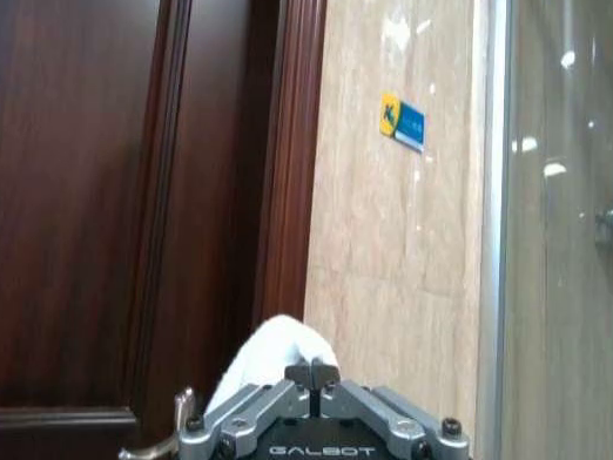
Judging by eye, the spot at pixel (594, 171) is 1.285 m from the camera.
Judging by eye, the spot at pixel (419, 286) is 0.749 m from the camera.
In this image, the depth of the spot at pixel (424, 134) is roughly 0.789 m.
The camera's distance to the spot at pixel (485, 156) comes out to 0.912 m.
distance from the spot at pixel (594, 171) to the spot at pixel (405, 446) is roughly 1.493 m
